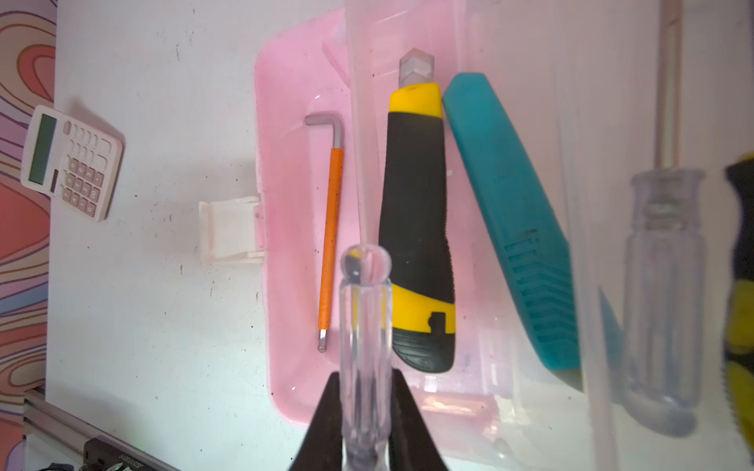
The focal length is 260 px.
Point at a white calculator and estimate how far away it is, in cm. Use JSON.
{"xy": [72, 154], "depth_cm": 38.5}
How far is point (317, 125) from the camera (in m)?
0.264
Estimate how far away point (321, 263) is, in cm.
26.0
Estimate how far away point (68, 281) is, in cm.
42.6
